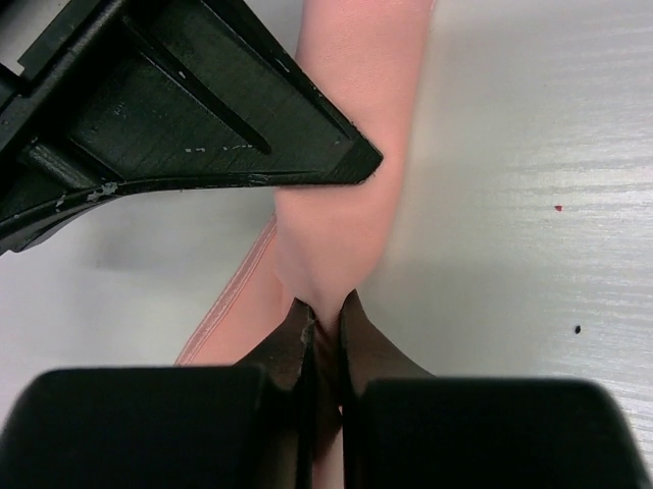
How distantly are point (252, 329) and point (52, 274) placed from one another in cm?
15.0

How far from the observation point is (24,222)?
0.098 m

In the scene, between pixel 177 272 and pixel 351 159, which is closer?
pixel 351 159

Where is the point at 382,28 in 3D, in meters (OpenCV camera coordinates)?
(0.017, -0.075, 0.137)

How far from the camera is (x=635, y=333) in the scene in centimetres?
11.8

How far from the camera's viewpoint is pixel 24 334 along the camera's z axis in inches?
9.82

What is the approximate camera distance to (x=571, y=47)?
0.417 ft

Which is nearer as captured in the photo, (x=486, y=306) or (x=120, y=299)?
(x=486, y=306)

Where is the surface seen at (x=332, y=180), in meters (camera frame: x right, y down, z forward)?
(0.000, -0.020, 0.125)

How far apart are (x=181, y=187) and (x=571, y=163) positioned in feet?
0.393

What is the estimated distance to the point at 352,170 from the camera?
4.95 inches

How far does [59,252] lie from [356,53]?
210mm

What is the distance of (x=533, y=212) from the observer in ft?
0.429

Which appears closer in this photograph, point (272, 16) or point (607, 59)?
point (607, 59)

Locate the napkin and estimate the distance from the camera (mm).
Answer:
[340,229], 137 mm

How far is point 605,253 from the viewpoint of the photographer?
4.79 inches

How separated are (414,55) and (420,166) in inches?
1.55

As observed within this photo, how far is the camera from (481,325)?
137mm
